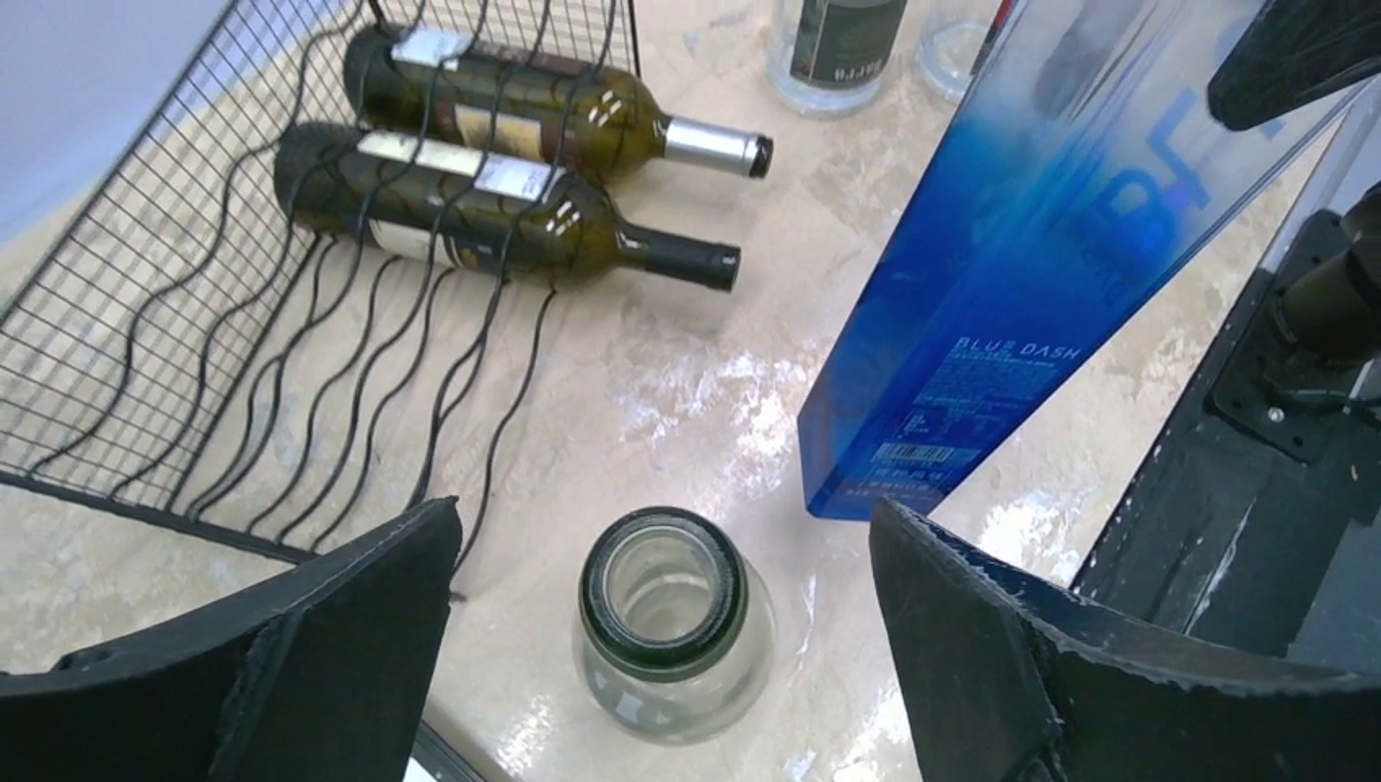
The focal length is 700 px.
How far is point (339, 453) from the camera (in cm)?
43.9
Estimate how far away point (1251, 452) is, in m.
0.44
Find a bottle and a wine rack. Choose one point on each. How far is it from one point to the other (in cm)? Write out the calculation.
Bottle: pixel (337, 163), depth ≈ 42.4 cm
Wine rack: pixel (160, 338), depth ≈ 46.6 cm
Offset across the image ≈ 17.6 cm
Depth offset = 46.6 − 42.4 = 4.2 cm
Total distance = √(offset across the image² + depth offset²) = √(17.6² + 4.2²) = 18.1 cm
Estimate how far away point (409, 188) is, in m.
0.42
